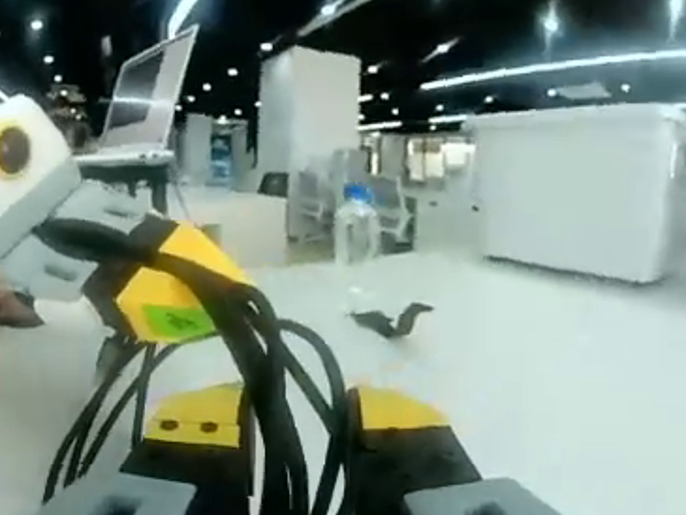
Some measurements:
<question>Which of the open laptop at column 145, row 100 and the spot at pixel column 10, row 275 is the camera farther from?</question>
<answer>The open laptop at column 145, row 100.</answer>
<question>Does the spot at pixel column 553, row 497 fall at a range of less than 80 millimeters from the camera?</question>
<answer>No.</answer>
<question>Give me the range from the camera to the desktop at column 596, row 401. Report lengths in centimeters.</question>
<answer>24.0 centimeters.</answer>
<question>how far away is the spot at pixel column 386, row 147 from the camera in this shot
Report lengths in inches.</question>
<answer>198.8 inches.</answer>
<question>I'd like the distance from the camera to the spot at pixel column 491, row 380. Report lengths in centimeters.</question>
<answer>29.2 centimeters.</answer>
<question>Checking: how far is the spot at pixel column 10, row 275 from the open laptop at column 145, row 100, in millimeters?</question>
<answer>659 millimeters.</answer>
